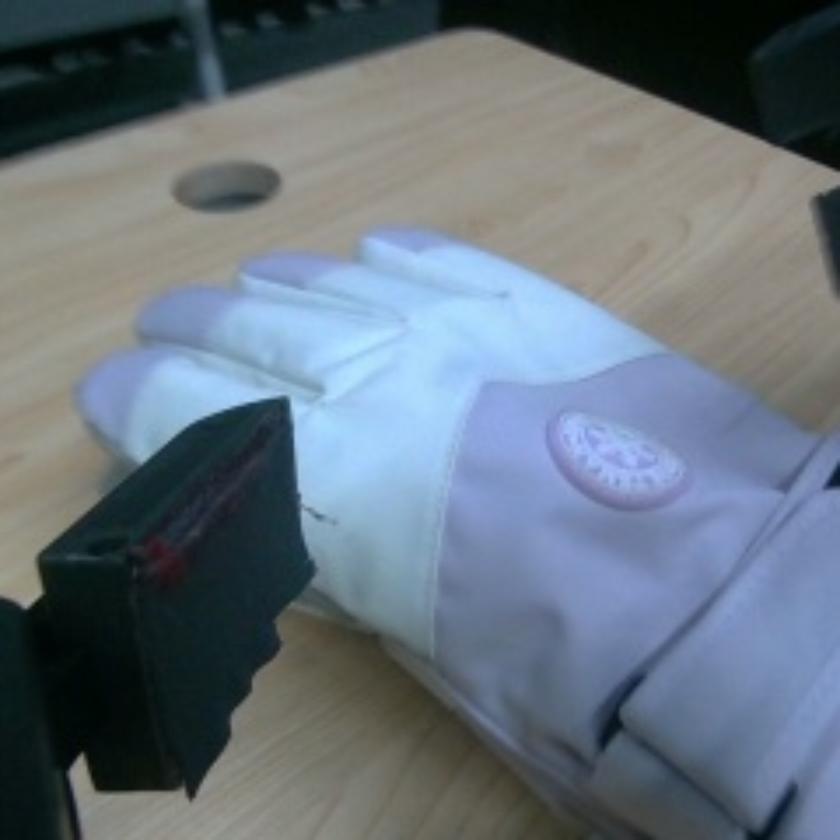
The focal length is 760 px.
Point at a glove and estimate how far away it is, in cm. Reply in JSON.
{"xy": [586, 537], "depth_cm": 14.4}
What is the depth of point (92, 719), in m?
0.065
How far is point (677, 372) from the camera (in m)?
0.188
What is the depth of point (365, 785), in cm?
17.6
